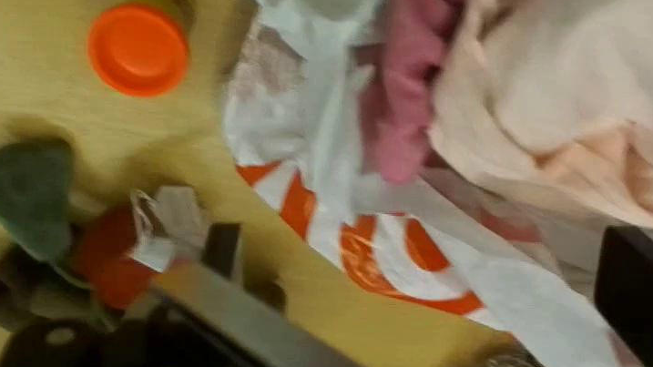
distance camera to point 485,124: 0.291 metres
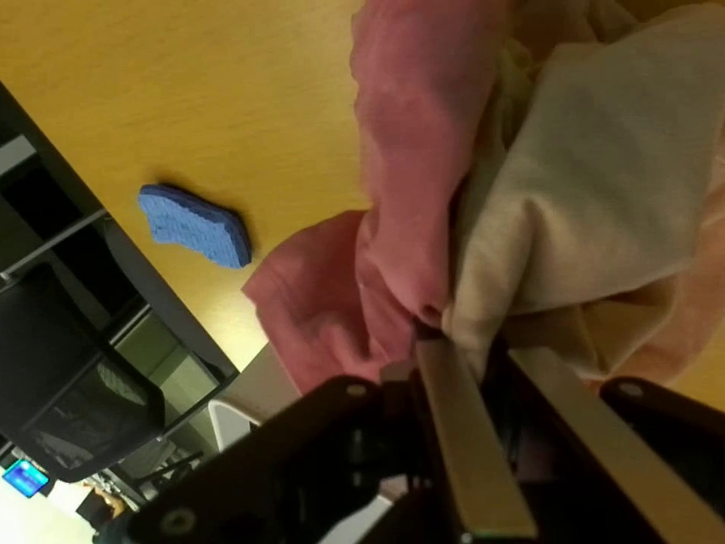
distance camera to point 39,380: 1.491 metres
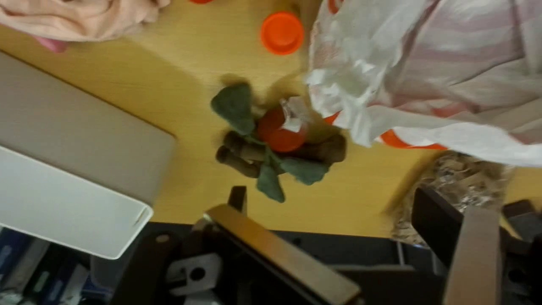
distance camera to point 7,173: 0.640 metres
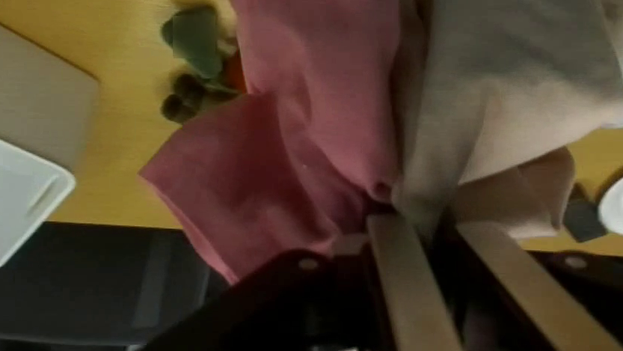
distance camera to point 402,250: 0.118 metres
